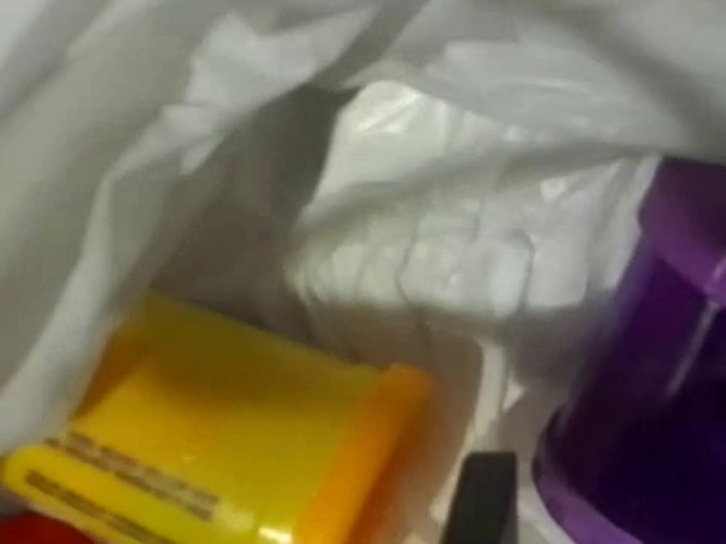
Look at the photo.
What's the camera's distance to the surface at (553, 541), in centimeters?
Approx. 19.2 cm.

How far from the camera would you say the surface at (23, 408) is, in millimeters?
Approx. 156 mm.

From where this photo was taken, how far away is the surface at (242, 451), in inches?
Approx. 6.6 in.

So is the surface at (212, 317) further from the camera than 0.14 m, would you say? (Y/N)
Y.

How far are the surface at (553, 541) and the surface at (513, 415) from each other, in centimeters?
Approx. 2.4 cm.

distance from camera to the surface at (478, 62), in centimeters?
Approx. 15.6 cm.

